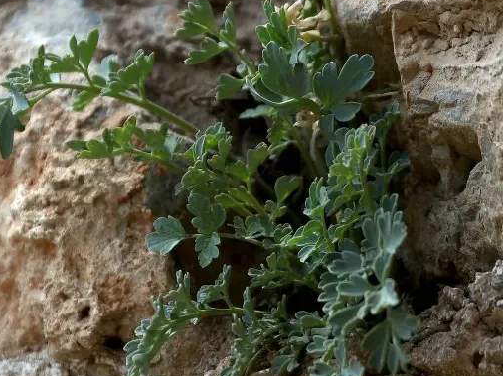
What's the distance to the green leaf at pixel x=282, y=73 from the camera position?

48 centimetres

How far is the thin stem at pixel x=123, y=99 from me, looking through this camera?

52 centimetres

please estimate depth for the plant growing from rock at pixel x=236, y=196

51 centimetres

